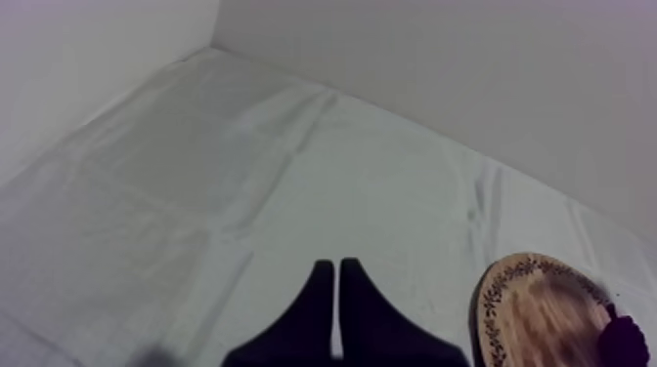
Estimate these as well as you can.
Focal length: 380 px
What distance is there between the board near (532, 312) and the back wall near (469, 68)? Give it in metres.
Roughly 0.371 m.

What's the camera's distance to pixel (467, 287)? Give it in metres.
Depth: 0.369 m.

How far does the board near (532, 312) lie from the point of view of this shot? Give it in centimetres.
It's 35.1 cm away.

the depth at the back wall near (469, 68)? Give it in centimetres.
It's 53.8 cm away.

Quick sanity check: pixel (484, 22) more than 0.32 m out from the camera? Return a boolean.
true

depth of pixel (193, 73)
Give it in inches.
22.2 in, roughly.

